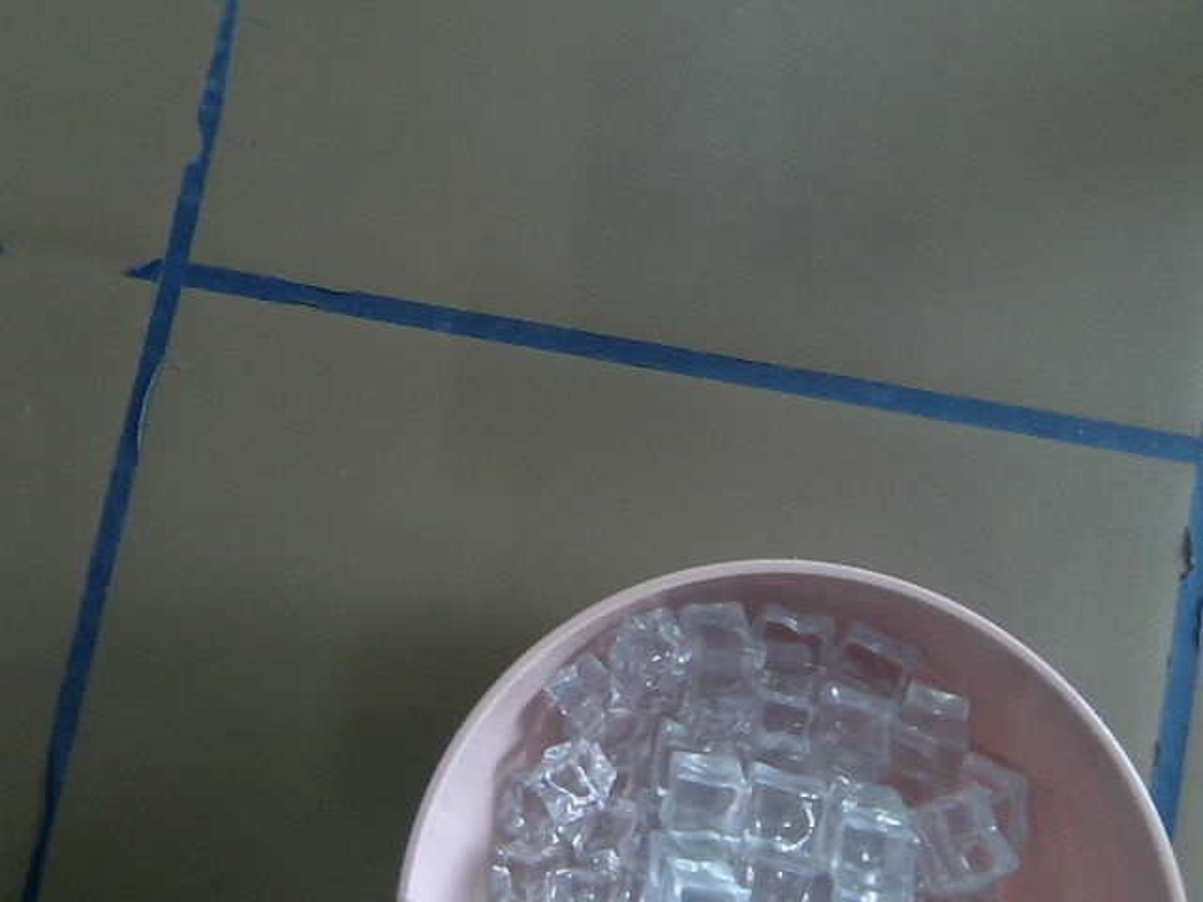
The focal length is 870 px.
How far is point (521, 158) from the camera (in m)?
0.345
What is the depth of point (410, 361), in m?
0.342
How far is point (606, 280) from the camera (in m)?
0.339
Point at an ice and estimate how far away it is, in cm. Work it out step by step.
Pixel: (967, 855)
Edges: (921, 860), (998, 828)
Span in the image = sqrt((998 - 921)^2 + (860 - 828)^2) = 83 px
Actual span: about 2.4 cm
Distance from the camera = focal length * actual span / span in the image = 870 * 2.4 / 83 = 25.2 cm
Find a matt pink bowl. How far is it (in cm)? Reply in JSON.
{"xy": [1100, 846], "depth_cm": 24.0}
